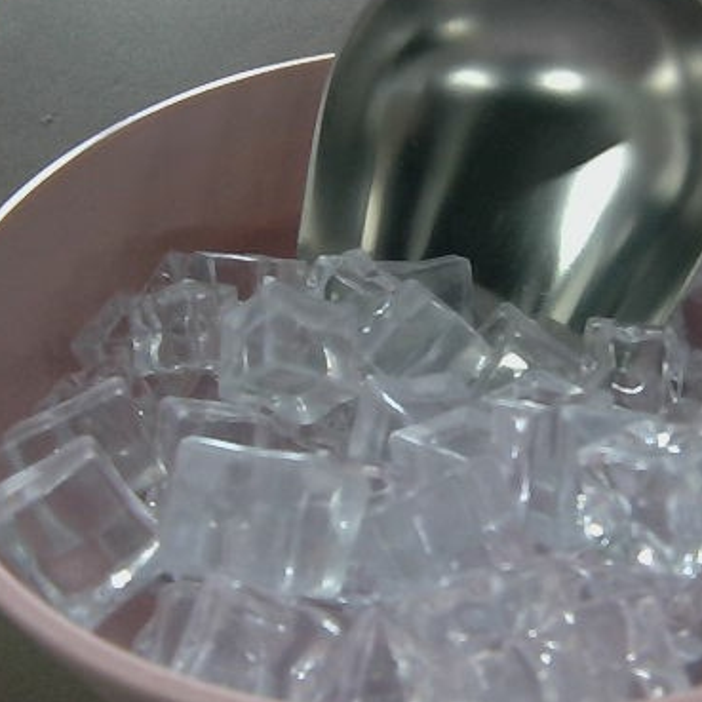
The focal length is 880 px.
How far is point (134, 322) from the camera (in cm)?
21.1
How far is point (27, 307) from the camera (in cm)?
20.0
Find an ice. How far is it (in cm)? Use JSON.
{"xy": [67, 524], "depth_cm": 17.0}
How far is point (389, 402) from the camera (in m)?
0.18
